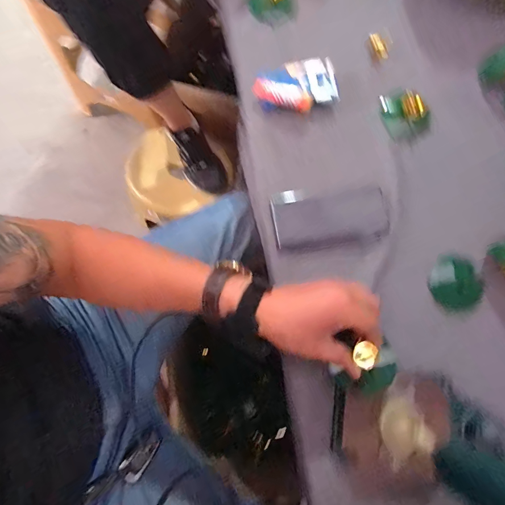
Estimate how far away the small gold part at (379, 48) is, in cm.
50.7
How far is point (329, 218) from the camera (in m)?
0.45
